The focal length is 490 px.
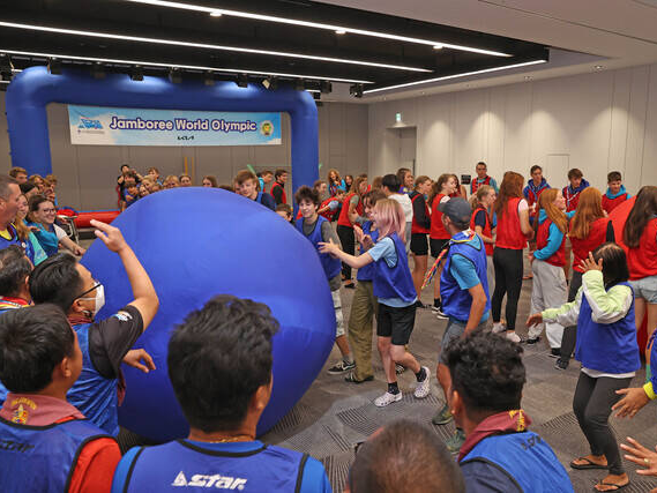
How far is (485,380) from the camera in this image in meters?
1.38

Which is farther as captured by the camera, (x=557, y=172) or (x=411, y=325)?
(x=557, y=172)

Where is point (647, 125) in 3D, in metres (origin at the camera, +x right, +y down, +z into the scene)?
(6.83, -2.60, 10.33)

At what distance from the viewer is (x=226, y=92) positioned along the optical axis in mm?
10654

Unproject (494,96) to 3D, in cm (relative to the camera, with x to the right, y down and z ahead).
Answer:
(460, -415, 1341)

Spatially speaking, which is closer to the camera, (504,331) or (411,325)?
(411,325)

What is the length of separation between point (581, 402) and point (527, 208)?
2498 mm

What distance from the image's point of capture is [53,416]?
1.32 metres

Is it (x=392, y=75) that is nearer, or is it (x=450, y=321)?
(x=450, y=321)

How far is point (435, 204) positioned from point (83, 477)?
577 centimetres

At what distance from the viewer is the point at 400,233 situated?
372 centimetres

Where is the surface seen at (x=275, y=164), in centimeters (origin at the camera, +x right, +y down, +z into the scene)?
(-186, -289, 1727)

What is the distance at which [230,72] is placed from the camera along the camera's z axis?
1096 cm

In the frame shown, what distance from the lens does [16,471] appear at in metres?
1.26

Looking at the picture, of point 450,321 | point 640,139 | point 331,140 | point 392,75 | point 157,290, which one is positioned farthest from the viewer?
point 331,140

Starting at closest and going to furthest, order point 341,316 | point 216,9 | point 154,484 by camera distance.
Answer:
point 154,484
point 341,316
point 216,9

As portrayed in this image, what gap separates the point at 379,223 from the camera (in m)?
3.69

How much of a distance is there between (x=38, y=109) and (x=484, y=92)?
10883 mm

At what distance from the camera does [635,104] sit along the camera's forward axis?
10.5 m

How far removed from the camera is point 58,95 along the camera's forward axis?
29.3 ft

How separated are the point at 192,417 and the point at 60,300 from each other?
1050mm

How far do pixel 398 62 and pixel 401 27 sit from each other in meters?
3.02

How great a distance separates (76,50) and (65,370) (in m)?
9.81
